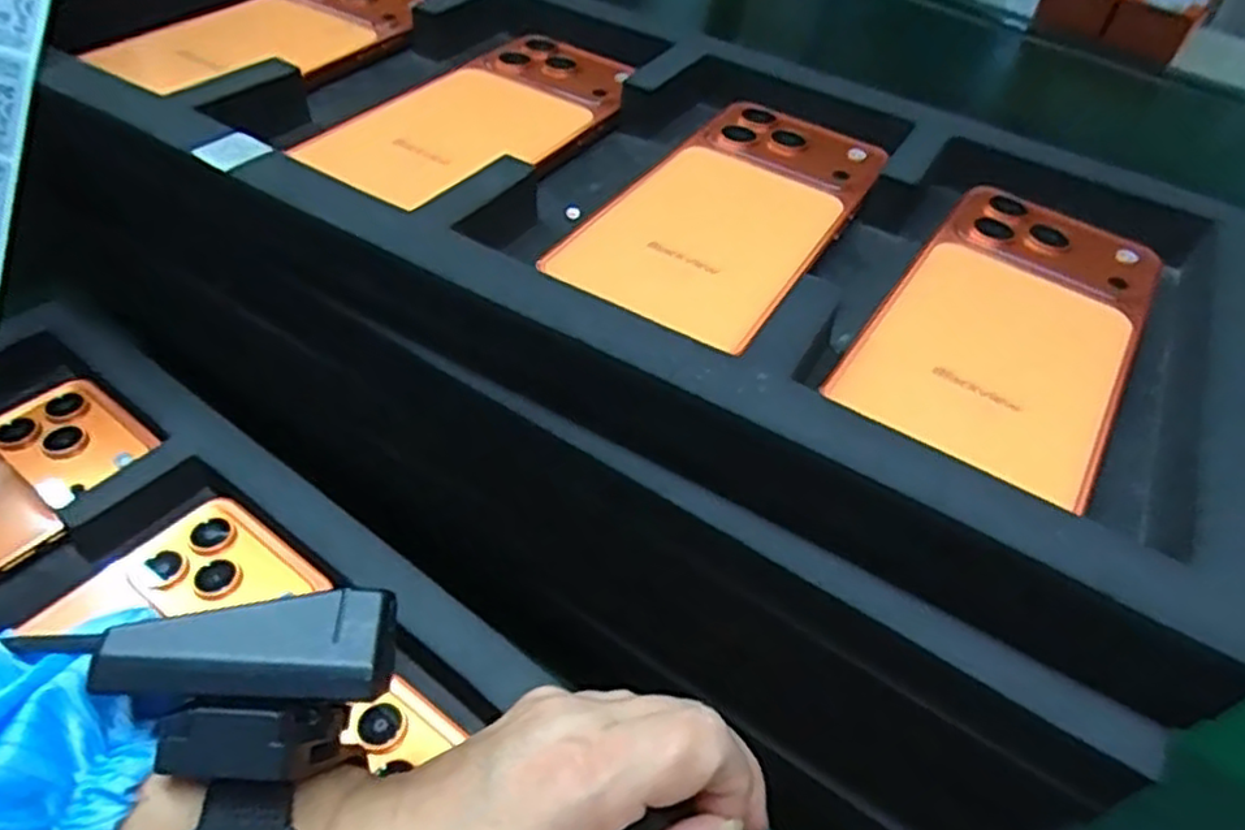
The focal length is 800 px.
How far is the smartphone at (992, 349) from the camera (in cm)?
26.6
